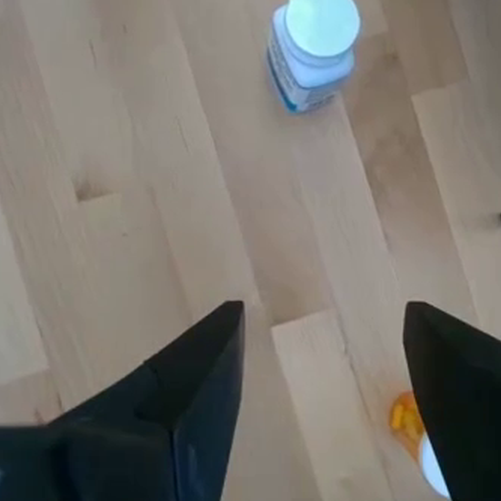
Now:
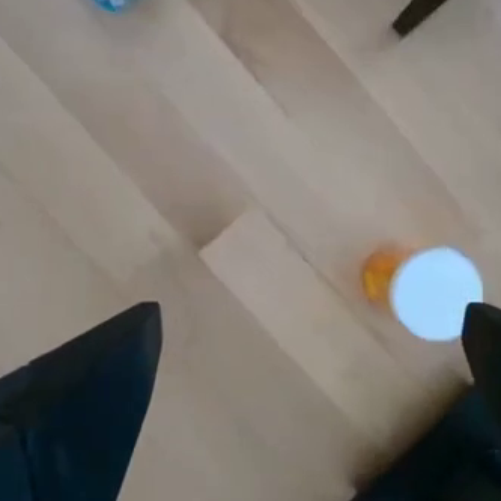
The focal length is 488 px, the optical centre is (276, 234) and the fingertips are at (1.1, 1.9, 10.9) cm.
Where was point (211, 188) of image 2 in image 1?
[304, 281]
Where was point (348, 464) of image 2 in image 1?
out of view
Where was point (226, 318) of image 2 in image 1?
[269, 391]
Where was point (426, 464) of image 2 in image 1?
out of view
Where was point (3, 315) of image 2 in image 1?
[94, 311]
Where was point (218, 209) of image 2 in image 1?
[303, 300]
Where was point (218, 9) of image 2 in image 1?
[371, 145]
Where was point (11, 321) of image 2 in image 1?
[98, 319]
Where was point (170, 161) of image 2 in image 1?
[282, 246]
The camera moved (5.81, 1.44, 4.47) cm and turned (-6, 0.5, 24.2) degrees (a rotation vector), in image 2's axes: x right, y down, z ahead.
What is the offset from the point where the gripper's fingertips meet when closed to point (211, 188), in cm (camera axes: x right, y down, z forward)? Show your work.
Match in image 1: (304, 281)
Lens distortion: small
With the camera's turn undone = (304, 281) rotated by (6, -0.5, -24.2) degrees = (306, 217)
Shift in x = 306 - 211 = 95 px
Pixels from centre = 306 - 276 = 30 px
Depth = (focal length * move right - pixels from centre * move ahead) / shift = (488 * 5.81 - 30 * 4.47) / 95 = (2835.28 - 134.1) / 95 = 2701.18 / 95 = 28.4 cm
Right of the camera = (x - centre x) * depth / focal length = (211 - 276) * 28.4 / 488 = -3.8 cm
Down from the camera = (y - centre y) * depth / focal length = (188 - 234) * 28.4 / 488 = -2.7 cm
Offset = (right, down, depth) - fingertips = (-3.8, -2.7, 28.4) - (1.1, 1.9, 10.9) = (-4.9, -4.6, 17.5) cm
If I closed now, would that point be between the fingertips? no
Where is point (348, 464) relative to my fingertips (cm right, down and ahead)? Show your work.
Match in image 1: out of view, so can't triangulate
Estimated depth ~ 29.9 cm
Right of the camera = (x - centre x) * depth / focal length = (348 - 276) * 29.9 / 488 = 4.4 cm
Down from the camera = (y - centre y) * depth / focal length = (464 - 234) * 29.9 / 488 = 14.1 cm
Offset = (right, down, depth) - fingertips = (4.4, 14.1, 29.9) - (1.1, 1.9, 10.9) = (3.3, 12.2, 19.0) cm
If I closed now, would that point be between the fingertips? no
